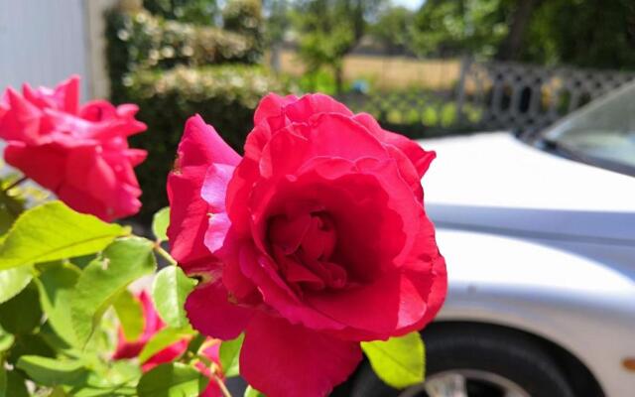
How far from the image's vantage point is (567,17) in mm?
13219

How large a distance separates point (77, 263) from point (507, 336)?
1.52 meters

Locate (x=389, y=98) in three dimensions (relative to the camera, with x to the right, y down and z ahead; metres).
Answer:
(1.12, -1.55, 9.54)

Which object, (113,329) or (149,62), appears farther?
(149,62)

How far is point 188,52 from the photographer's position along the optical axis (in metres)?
6.90

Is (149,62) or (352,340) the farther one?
(149,62)

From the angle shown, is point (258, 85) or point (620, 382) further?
point (258, 85)

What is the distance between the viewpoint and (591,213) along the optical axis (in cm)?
188

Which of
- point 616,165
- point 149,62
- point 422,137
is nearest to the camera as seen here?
point 616,165

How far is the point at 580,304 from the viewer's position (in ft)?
6.02

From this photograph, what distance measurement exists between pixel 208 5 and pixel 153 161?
5.49 m

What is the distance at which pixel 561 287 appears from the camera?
6.07 ft

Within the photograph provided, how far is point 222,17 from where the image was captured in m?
9.02

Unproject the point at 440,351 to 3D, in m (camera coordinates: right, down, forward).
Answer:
(0.40, 0.51, 2.02)

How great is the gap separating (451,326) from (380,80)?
64.8 ft

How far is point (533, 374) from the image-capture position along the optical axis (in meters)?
1.99

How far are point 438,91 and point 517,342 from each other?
19.0m

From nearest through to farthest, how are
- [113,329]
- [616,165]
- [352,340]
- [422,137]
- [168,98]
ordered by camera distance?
[352,340] < [113,329] < [616,165] < [168,98] < [422,137]

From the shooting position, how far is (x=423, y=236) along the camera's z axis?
1.78 feet

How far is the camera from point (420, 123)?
934 centimetres

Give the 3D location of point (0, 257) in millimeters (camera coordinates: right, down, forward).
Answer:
(-343, 64, 662)

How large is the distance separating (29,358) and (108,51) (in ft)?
18.6

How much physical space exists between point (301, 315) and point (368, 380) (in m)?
1.63
